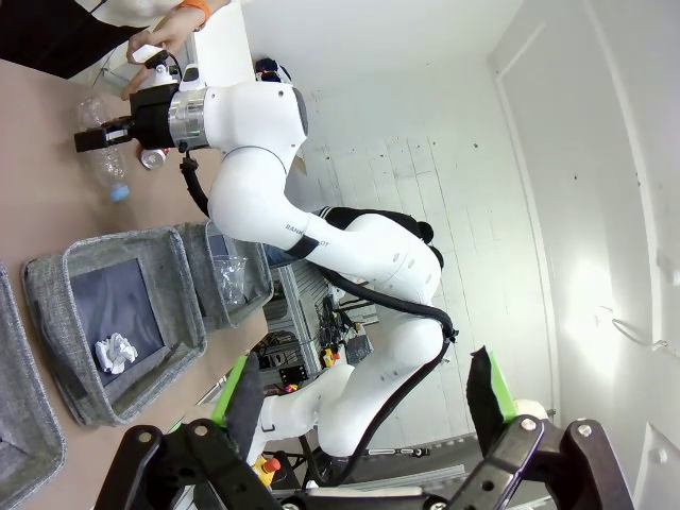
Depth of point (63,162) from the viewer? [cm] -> around 44.6 centimeters
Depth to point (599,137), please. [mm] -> around 1943 millimeters
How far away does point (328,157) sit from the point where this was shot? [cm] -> around 336.4 centimeters
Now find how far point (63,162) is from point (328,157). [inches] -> around 119.5 inches
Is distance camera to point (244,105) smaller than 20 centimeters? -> no
